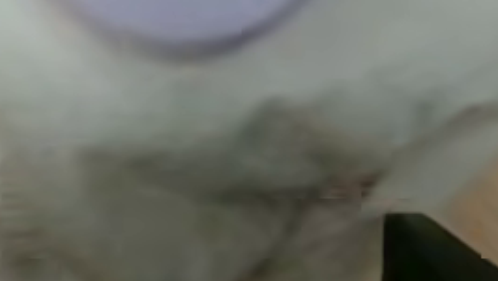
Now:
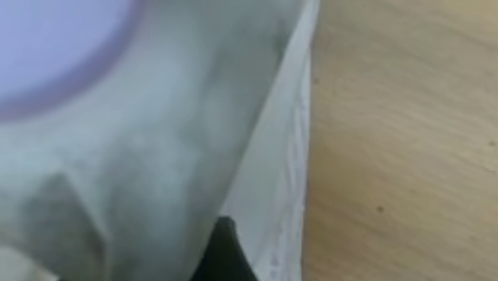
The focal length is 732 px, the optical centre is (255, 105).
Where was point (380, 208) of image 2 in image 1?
out of view
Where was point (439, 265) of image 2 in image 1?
out of view
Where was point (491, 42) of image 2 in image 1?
out of view
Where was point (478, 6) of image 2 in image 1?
out of view
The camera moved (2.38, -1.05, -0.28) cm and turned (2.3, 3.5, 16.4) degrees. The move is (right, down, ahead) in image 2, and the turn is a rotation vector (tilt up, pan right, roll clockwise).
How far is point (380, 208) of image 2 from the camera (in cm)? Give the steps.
Match in image 1: out of view, so can't triangulate
Estimated depth: about 16.0 cm
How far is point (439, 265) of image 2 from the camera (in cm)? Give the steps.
Match in image 1: out of view, so can't triangulate
Estimated depth: about 15.7 cm
